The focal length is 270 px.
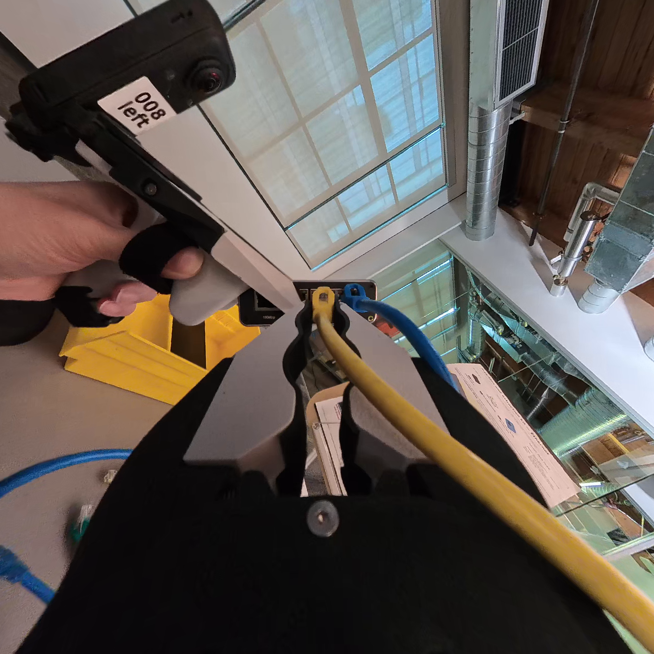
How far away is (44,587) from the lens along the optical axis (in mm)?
216

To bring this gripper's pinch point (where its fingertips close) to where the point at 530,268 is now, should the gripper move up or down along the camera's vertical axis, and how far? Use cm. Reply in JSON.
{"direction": "up", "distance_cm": 60.5}

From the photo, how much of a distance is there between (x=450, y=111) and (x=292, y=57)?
1.652 m

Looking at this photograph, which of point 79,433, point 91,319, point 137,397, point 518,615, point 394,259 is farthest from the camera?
point 394,259

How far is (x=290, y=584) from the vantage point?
0.140ft

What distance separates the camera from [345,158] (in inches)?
113.48

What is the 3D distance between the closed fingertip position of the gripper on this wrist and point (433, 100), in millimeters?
3612

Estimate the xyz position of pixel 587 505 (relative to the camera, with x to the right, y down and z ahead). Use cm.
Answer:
(360.0, 247.4, 379.3)

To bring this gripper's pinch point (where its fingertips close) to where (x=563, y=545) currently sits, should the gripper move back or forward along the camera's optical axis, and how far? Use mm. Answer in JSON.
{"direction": "back", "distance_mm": 107}

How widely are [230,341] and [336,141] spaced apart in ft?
9.344

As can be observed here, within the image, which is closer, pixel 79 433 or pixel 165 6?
pixel 165 6

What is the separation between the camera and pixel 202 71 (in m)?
0.159

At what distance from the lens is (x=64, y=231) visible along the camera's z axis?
133mm

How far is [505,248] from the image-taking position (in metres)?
3.118

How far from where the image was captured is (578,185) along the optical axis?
2.667 metres

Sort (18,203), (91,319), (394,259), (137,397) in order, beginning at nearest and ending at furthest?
1. (18,203)
2. (91,319)
3. (137,397)
4. (394,259)

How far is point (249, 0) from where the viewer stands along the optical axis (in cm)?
189.4

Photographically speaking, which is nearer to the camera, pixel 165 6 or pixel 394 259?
pixel 165 6

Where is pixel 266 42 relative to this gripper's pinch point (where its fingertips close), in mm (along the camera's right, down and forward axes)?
(-456, -2134, 1912)

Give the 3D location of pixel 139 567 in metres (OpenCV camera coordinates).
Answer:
(-0.030, 0.039, 0.044)

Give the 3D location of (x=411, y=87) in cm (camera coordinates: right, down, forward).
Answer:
(80.9, -228.1, 261.2)

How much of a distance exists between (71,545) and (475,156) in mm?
3335

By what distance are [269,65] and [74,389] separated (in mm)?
2827

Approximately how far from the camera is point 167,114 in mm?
176

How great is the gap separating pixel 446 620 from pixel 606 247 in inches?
110.12

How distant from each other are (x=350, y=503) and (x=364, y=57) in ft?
10.725

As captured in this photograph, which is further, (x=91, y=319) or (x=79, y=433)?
(x=79, y=433)
